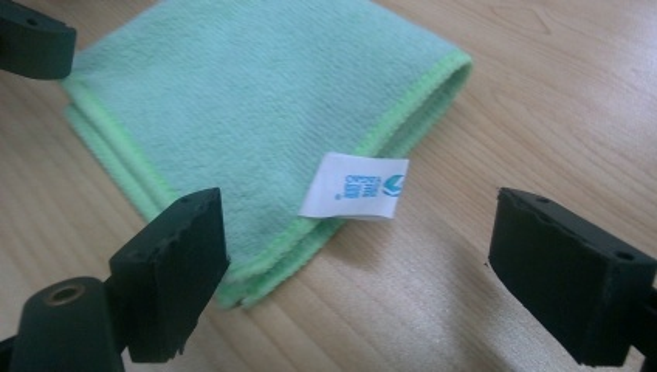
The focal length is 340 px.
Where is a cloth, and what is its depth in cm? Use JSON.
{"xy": [228, 89], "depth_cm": 13.5}
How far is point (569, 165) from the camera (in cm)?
12.7
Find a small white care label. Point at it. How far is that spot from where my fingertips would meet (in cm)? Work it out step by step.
Where the fingertips would meet: at (354, 205), depth: about 11.2 cm
Small white care label: at (357, 185), depth: about 10.2 cm
Forward = object depth - fingertip depth = 10.2 - 11.2 = -1.0 cm
Right of the fingertips: about 0.0 cm
Down from the fingertips: about -0.7 cm
Distance = sqrt(forward^2 + right^2 + down^2) = sqrt((-1.0)^2 + 0.0^2 + (-0.7)^2) = 1.2 cm
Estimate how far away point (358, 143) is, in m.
0.114
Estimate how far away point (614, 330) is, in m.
0.062
